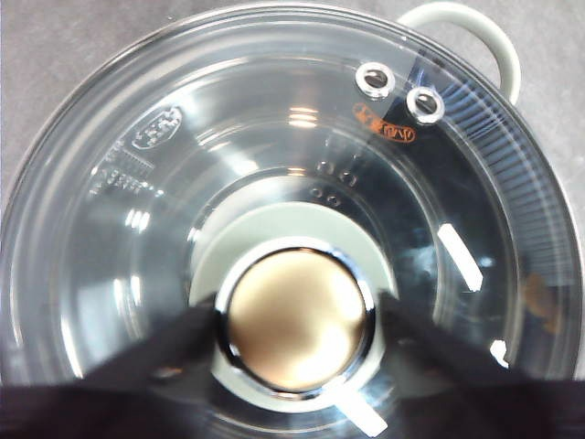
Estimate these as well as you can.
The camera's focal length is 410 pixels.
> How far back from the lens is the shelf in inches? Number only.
Not in view.
> Find the silver-topped knob. Give the pixel, then the depth in inches.
(x=297, y=320), 4 in
> Can you tell me which is farther away, the lid located at (x=138, y=230) or the spot at pixel (x=341, y=354)?
lid located at (x=138, y=230)
> Which of the two, the spot at pixel (x=506, y=403) or the spot at pixel (x=118, y=333), is further from the camera?
spot at pixel (x=118, y=333)
> How far from the camera would you say the spot at pixel (x=243, y=277) is in inches? Number only.
4
